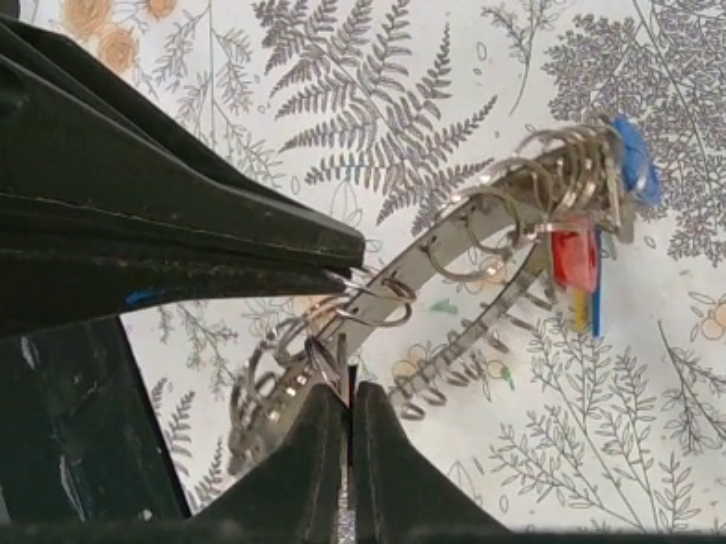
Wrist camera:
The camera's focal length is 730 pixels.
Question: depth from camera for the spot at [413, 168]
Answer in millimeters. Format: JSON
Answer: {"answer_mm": 341}

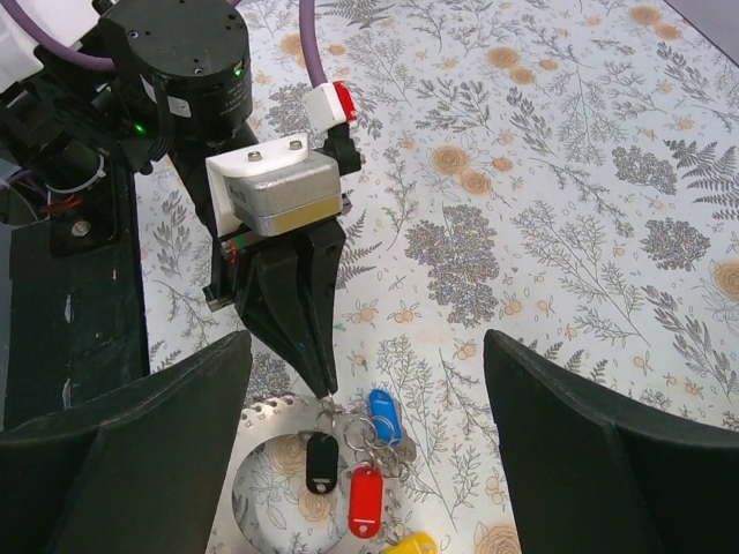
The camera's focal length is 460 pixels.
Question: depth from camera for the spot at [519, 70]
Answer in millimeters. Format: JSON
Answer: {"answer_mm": 545}

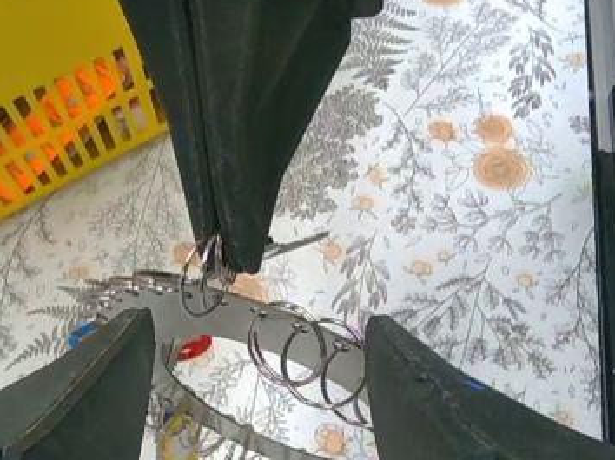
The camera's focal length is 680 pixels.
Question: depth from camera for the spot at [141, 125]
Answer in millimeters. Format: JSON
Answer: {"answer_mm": 534}

